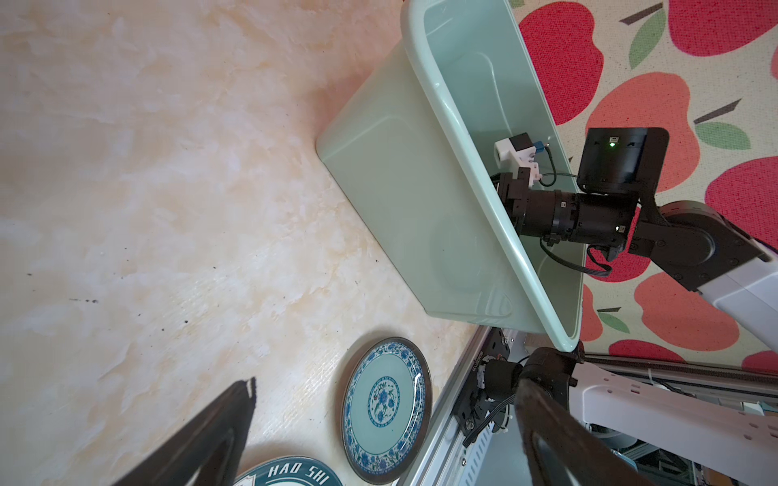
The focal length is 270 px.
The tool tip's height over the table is 8.4 inches.
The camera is 11.5 inches above the table.
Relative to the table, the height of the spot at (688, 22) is 13.4 inches.
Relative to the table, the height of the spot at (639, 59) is 11.3 inches.
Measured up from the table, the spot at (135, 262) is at 0.0 inches.
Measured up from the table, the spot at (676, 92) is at 12.4 inches.
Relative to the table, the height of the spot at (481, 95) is 4.9 inches.
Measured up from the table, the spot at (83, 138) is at 0.0 inches.
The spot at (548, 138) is 7.1 inches above the table.
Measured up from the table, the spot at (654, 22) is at 12.2 inches.
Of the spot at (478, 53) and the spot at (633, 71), the spot at (633, 71) is higher.
